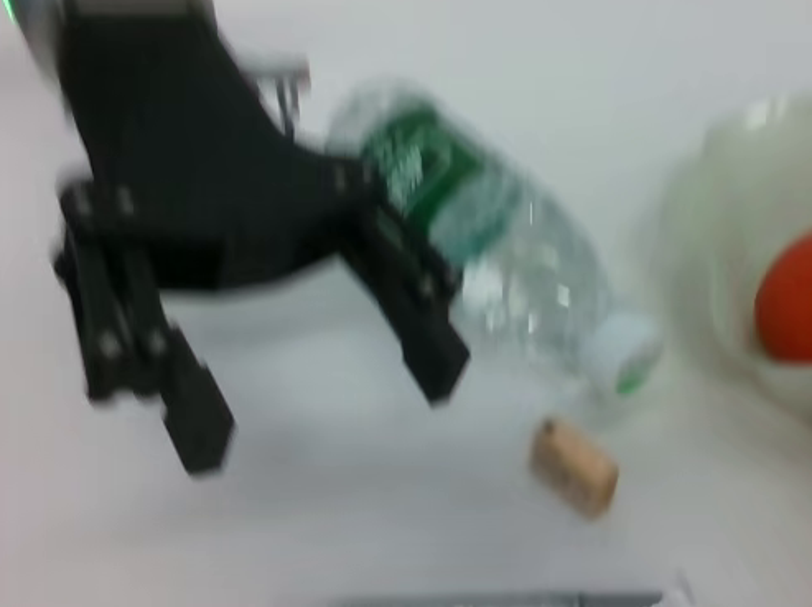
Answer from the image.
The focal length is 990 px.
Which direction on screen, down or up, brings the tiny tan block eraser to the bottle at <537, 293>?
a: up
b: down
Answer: a
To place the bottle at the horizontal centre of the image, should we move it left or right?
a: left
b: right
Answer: a
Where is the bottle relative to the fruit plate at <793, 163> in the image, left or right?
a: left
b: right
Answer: a
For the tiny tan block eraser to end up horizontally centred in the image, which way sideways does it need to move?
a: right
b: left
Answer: b
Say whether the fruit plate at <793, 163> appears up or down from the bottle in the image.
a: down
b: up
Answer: b
